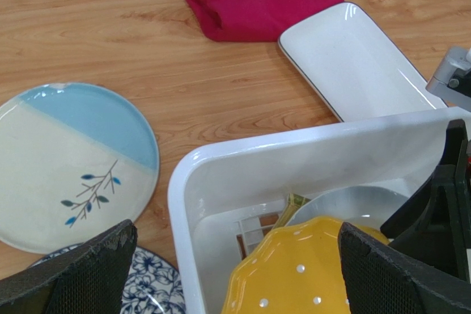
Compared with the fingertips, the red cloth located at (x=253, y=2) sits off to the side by 0.018 m to the right.
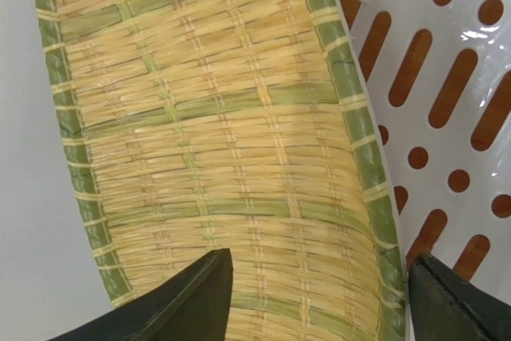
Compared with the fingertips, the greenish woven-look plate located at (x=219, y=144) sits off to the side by 0.038 m to the left.
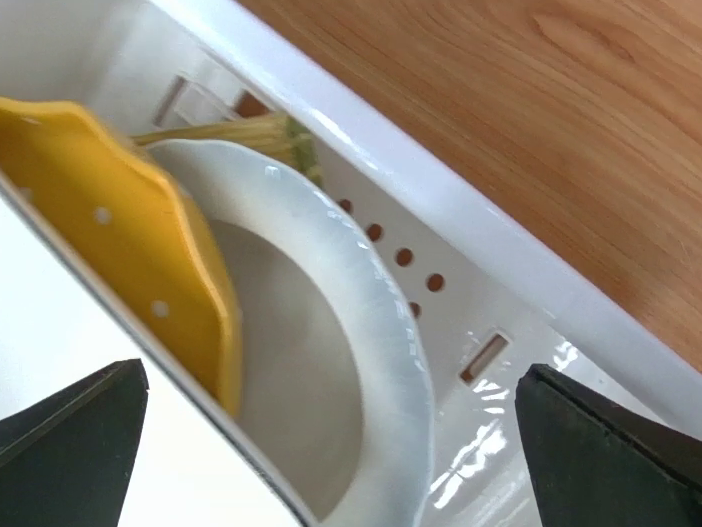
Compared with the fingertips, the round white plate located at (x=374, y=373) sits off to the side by 0.017 m to the right.
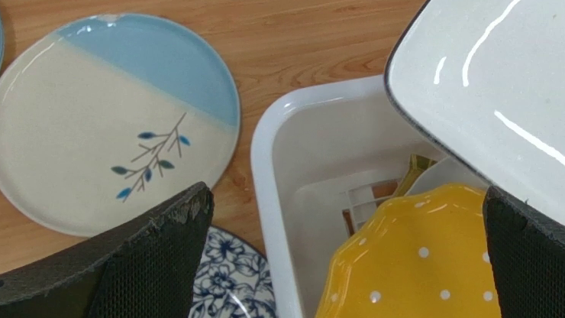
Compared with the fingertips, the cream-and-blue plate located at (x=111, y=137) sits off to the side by 0.206 m to the left.
